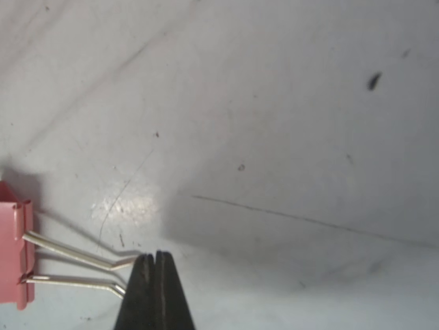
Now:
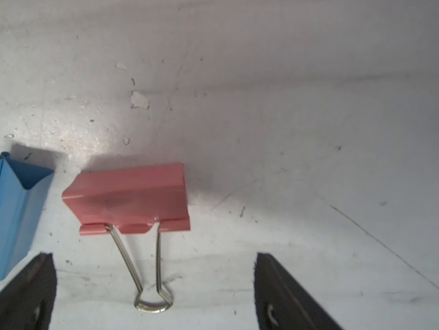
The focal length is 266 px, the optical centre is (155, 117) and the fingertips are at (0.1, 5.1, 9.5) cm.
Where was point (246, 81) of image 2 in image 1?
[49, 121]
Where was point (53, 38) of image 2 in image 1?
out of view
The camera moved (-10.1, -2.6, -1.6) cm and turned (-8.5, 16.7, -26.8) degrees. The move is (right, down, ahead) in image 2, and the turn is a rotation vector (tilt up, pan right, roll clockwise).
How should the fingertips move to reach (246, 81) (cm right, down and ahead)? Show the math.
Match in image 1: (49, 121)
Lens distortion: small
Corrected for the turn = (49, 121) rotated by (8.5, -16.7, 26.8) degrees = (-35, 1)
Shift in x = -35 − 246 = -281 px
Pixels from centre = -35 − 155 = -190 px
Depth = (focal length × move right − pixels from centre × move ahead) / shift = (266 × (-10.1) − (-190) × (-1.6)) / (-281) = (-2686.6 − 304) / (-281) = -2990.6 / (-281) = 10.6 cm
Right of the camera = (x − centre x) × depth / focal length = (246 − 155) × 10.6 / 266 = 3.6 cm
Down from the camera = (y − centre y) × depth / focal length = (81 − 117) × 10.6 / 266 = -1.4 cm
From the fingertips = (right, down, depth) − fingertips = (3.6, -1.4, 10.6) − (0.1, 5.1, 9.5) = (3.5, -6.5, 1.1) cm
Would the fingertips close on that exact spot? no
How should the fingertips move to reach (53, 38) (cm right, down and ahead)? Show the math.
Match in image 1: out of view, so can't triangulate
Depth ≈ 11.1 cm
Right of the camera ≈ -4.3 cm
Down from the camera ≈ -3.1 cm
From the fingertips = (right, down, depth) − fingertips = (-4.3, -3.1, 11.1) − (0.1, 5.1, 9.5) = (-4.4, -8.2, 1.6) cm
Would the fingertips close on that exact spot? no
